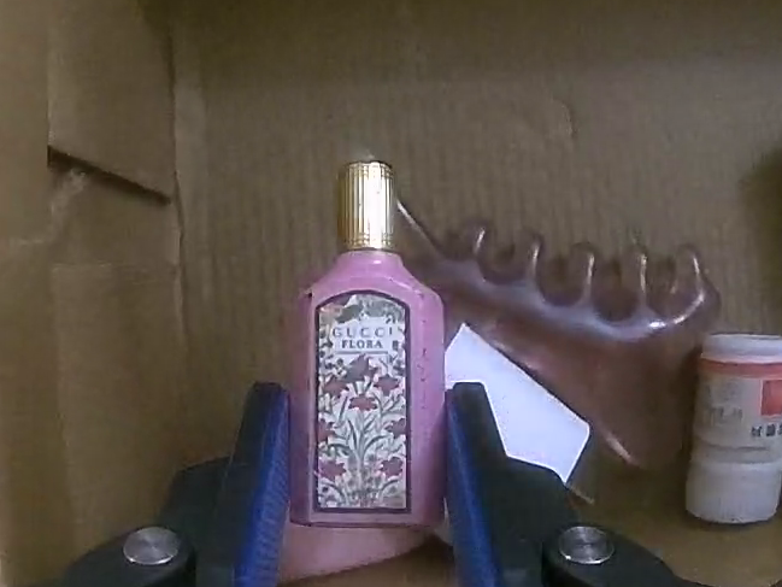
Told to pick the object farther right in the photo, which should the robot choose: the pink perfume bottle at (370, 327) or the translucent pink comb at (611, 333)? the translucent pink comb
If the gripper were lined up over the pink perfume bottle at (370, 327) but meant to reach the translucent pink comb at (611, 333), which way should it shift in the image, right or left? right
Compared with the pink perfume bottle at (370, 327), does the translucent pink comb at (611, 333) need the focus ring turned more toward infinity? yes
